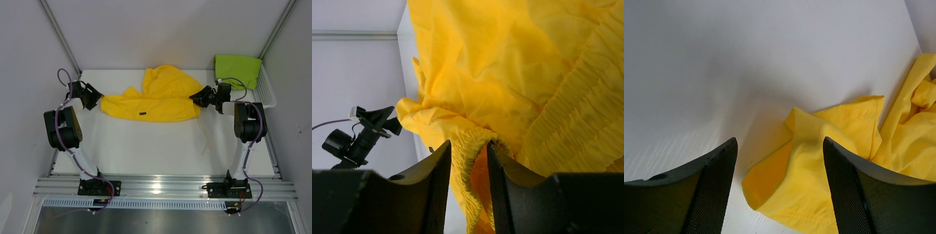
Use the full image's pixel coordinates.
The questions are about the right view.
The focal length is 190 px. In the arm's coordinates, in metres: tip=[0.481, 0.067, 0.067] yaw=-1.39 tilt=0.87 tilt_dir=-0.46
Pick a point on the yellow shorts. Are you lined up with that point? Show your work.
Yellow shorts: pixel (819, 180)
Where the gripper would land if it went straight down: (749, 126)
Gap right in the image ≈ 0.065 m
Gap up in the image ≈ -0.066 m
Image right, in the arm's axes = (cos(yaw), sin(yaw)) = (cos(-1.39), sin(-1.39)) = (0.180, -0.984)
Image up, in the arm's axes = (-sin(yaw), cos(yaw)) = (0.984, 0.180)
Move = gap right × image right + gap up × image up = 0.065 × (0.180, -0.984) + (-0.066) × (0.984, 0.180) = (-0.053, -0.076) m
New position = tip + move = (0.481, 0.067) + (-0.053, -0.076) = (0.428, -0.009) m
Length of the move = √((-0.053)² + (-0.076)²) = 0.093 m
Lined up (within 0.02 m)? 0.093 ≥ 0.02, so no
